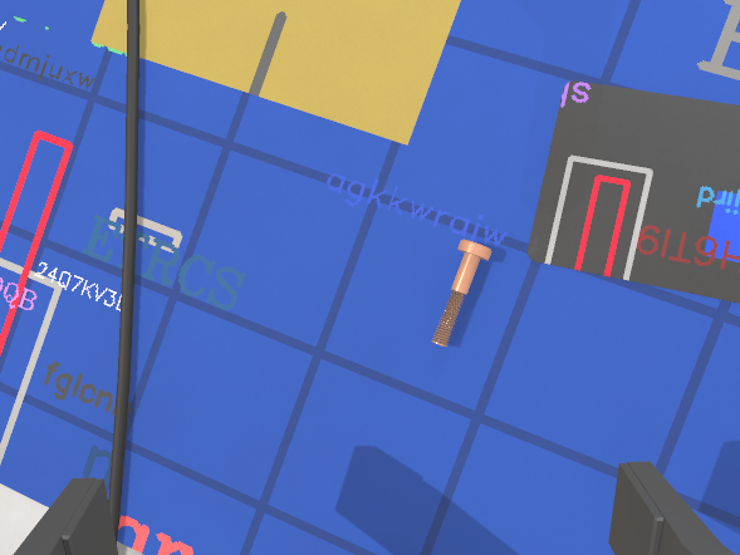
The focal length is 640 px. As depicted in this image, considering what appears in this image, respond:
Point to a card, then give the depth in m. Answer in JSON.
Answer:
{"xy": [653, 191], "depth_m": 0.183}

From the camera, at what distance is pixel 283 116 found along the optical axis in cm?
20.3

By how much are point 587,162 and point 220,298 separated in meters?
0.119

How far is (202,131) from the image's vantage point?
0.208 metres

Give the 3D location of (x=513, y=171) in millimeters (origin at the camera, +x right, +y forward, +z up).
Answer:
(42, 190, 31)

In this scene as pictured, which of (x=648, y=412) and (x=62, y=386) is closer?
(x=648, y=412)

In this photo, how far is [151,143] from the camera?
0.690 feet

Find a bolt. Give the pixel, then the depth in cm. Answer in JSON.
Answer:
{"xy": [460, 286], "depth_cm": 18.4}

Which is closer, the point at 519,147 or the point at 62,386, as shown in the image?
the point at 519,147

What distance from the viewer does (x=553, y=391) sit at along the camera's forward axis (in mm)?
186

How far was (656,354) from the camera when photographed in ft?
0.596

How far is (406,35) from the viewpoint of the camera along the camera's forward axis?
7.77 inches

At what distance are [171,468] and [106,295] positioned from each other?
61 mm

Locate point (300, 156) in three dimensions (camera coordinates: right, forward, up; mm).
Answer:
(-22, 202, 38)

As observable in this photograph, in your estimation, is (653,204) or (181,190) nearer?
(653,204)

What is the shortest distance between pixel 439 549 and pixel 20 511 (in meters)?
0.142

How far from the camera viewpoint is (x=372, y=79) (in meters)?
0.199

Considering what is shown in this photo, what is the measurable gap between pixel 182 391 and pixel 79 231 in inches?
2.55

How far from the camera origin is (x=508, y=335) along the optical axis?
0.189 metres
